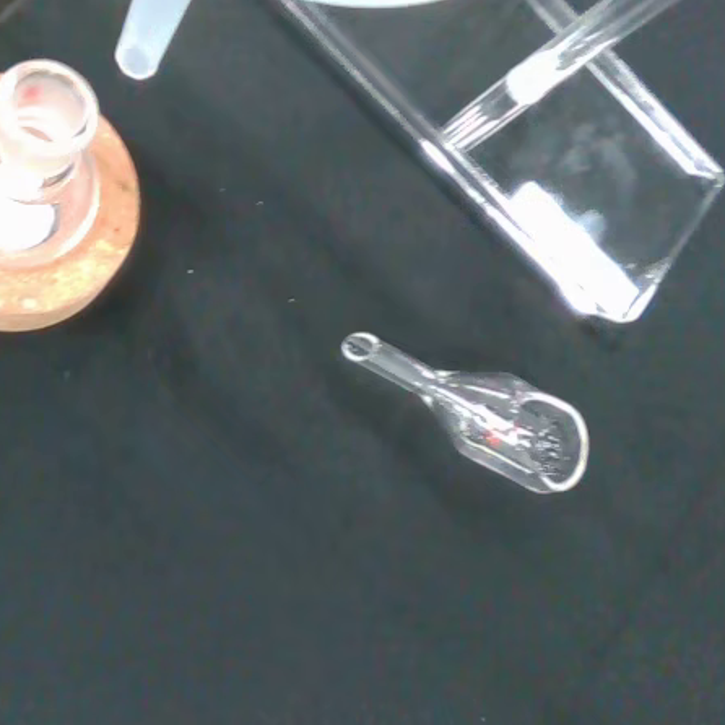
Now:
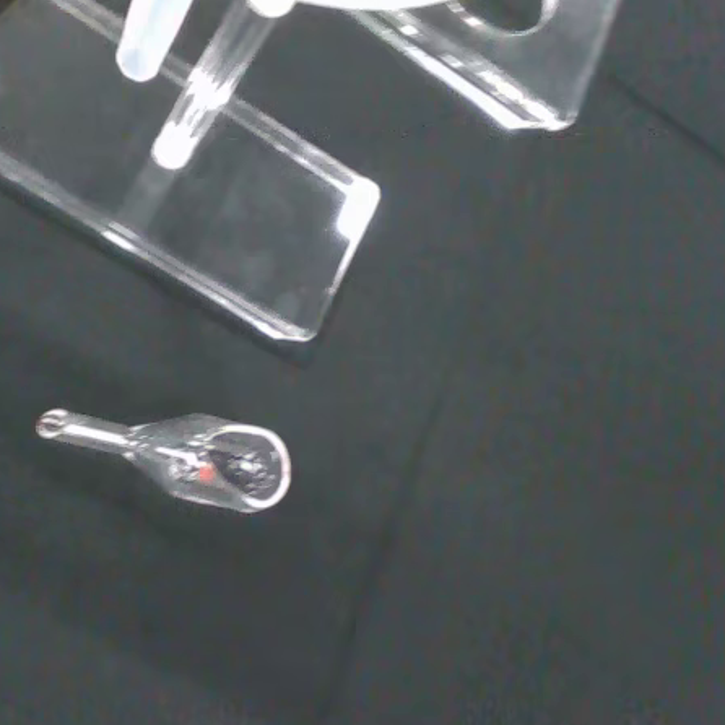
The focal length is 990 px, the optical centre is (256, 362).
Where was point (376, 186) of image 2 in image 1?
[722, 171]
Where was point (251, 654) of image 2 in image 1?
[503, 640]
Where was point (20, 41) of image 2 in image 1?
out of view
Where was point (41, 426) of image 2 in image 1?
[347, 346]
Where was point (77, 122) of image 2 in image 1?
[433, 33]
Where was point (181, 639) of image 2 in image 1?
[436, 605]
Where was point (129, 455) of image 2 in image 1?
[427, 399]
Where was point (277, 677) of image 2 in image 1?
[525, 671]
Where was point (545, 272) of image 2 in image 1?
out of view
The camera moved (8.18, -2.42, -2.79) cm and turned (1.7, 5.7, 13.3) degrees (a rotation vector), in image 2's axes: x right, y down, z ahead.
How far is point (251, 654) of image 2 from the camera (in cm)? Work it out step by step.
Same point in image 1: (503, 640)
Lens distortion: small
Corrected for the turn = (503, 640) rotated by (-1.7, -5.7, -13.3) degrees = (462, 613)
Parallax in x = 462 - 251 = 211 px
Pixels from centre = 462 - 256 = 206 px
Depth = (focal length · move right - pixels from centre · move ahead) / parallax = (990 · 8.18 - 206 · (-2.79)) / 211 = (8098.2 - (-574.74)) / 211 = 8672.94 / 211 = 41.1 cm
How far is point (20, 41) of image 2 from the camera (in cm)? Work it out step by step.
Same point in image 1: out of view, so can't triangulate
Depth ≈ 45.6 cm
